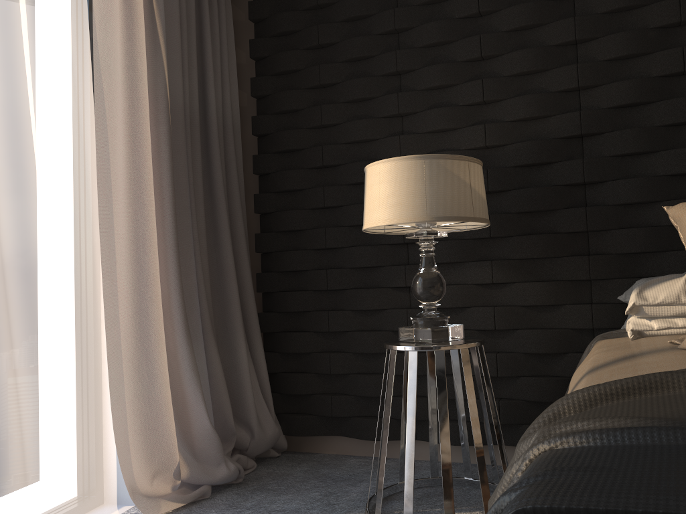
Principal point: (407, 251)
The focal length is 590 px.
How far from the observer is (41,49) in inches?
74.9

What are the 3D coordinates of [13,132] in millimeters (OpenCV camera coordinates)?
(-1174, -354, 1753)

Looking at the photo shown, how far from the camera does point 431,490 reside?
2.31 meters

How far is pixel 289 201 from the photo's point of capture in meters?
2.94

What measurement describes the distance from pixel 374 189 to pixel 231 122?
1.26 metres

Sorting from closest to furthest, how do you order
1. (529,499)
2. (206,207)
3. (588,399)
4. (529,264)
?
1. (529,499)
2. (588,399)
3. (529,264)
4. (206,207)

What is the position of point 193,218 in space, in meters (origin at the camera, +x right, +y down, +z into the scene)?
(-0.92, -0.14, 2.53)

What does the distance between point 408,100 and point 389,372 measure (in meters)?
1.30

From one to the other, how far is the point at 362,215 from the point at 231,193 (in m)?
0.68

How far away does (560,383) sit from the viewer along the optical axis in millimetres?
2424

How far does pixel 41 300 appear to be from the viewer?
181 cm

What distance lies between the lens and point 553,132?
2488 millimetres

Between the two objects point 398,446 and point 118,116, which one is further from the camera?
point 398,446

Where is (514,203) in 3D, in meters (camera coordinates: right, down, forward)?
(0.46, -0.21, 2.53)

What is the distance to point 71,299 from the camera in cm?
197

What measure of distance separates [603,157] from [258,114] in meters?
1.71

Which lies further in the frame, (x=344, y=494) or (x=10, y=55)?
(x=344, y=494)

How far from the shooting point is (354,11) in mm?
2802

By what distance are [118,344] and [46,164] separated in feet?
2.18

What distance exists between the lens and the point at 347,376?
2784 mm

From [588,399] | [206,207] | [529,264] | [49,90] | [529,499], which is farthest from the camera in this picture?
[206,207]

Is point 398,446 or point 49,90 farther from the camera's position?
point 398,446

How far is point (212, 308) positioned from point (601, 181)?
1753mm
